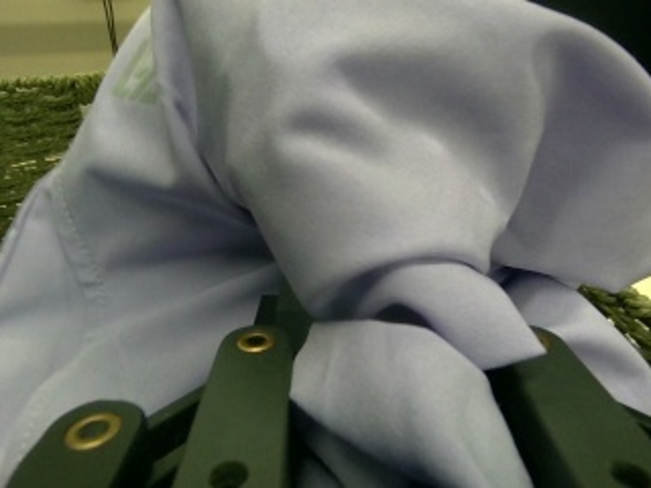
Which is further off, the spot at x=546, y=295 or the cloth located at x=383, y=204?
The spot at x=546, y=295.
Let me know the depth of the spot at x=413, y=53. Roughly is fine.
Around 73 mm.
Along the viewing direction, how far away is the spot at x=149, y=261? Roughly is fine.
Around 111 mm.
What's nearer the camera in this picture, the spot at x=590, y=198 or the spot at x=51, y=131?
The spot at x=590, y=198.
